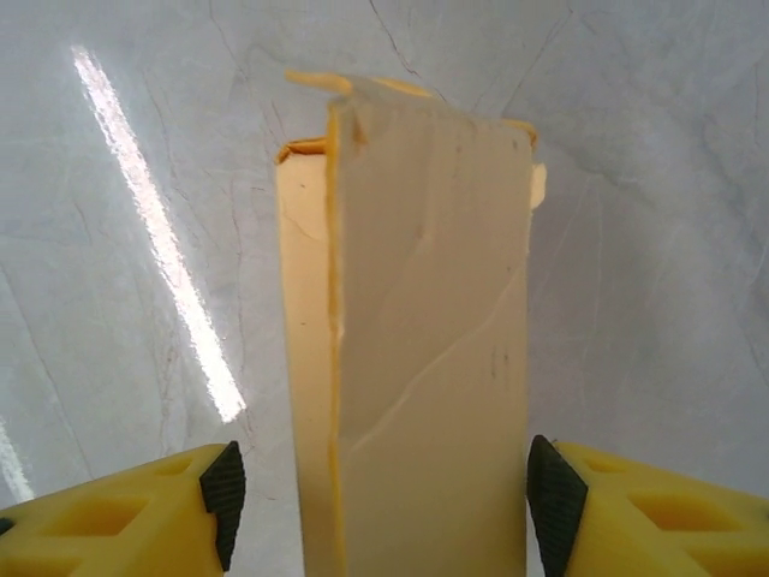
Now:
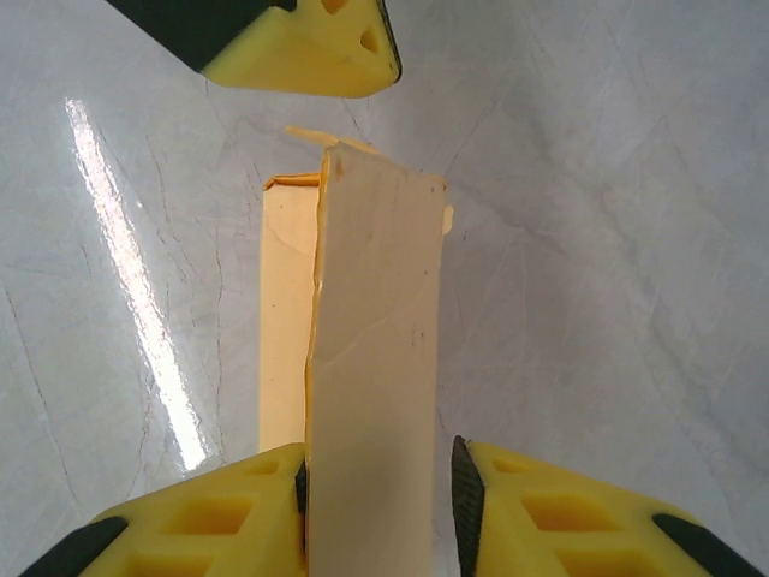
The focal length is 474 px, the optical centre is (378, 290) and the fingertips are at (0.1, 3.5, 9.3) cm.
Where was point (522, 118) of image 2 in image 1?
[605, 31]
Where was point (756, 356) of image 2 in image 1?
out of view
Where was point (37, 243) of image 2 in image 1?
[28, 205]
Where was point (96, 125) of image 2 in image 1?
[81, 60]
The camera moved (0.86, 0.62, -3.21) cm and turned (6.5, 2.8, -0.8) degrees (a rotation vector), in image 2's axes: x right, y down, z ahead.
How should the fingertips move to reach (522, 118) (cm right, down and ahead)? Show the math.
In image 1: (605, 31)
Lens distortion: small
Without the rotation = (605, 31) rotated by (-6.5, -2.8, 0.8) degrees = (569, 104)
Shift in x = 569 - 522 = 47 px
Pixels from centre = 569 - 378 = 191 px
Depth = (focal length * move right - pixels from centre * move ahead) / shift = (474 * 0.86 - 191 * (-3.21)) / 47 = (407.64 - (-613.11)) / 47 = 1020.75 / 47 = 21.7 cm
Right of the camera = (x - centre x) * depth / focal length = (522 - 378) * 21.7 / 474 = 6.6 cm
Down from the camera = (y - centre y) * depth / focal length = (118 - 290) * 21.7 / 474 = -7.9 cm
From the fingertips = (right, down, depth) - fingertips = (6.6, -7.9, 21.7) - (0.1, 3.5, 9.3) = (6.5, -11.4, 12.4) cm
Between the fingers? no
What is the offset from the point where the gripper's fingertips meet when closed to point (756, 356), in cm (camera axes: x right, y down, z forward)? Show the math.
In image 1: out of view, so can't triangulate
Depth ≈ 21.4 cm
Right of the camera ≈ 17.3 cm
Down from the camera ≈ 3.0 cm
From the fingertips = (right, down, depth) - fingertips = (17.3, 3.0, 21.4) - (0.1, 3.5, 9.3) = (17.2, -0.5, 12.1) cm
Between the fingers? no
